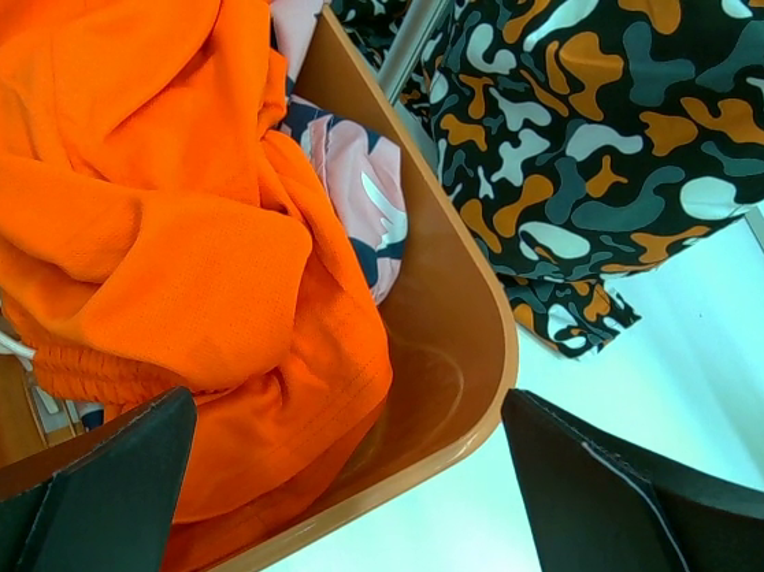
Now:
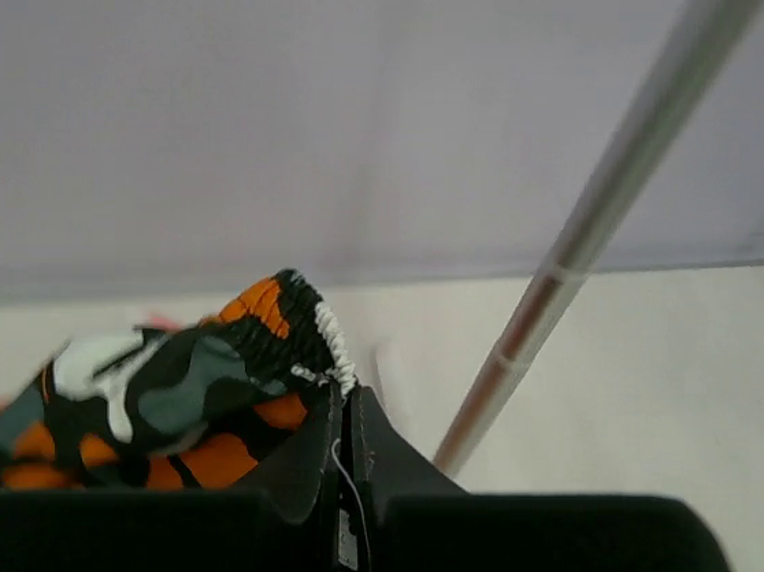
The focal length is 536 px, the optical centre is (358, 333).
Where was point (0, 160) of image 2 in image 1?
out of view
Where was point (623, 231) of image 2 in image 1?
out of view
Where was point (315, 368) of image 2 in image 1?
moved
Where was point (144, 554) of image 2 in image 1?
on the gripper
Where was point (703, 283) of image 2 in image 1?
out of view
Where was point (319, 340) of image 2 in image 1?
moved
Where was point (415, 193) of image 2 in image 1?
out of view
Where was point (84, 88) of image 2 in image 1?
out of view
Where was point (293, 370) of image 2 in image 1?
moved
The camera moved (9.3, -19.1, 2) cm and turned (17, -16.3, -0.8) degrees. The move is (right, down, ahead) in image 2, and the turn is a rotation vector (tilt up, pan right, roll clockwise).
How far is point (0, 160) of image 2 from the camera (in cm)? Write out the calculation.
Match in image 1: out of view, so can't triangulate
Estimated depth ≈ 49.7 cm
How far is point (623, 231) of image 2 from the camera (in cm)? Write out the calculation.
Match in image 1: out of view, so can't triangulate
Estimated depth ≈ 69.2 cm
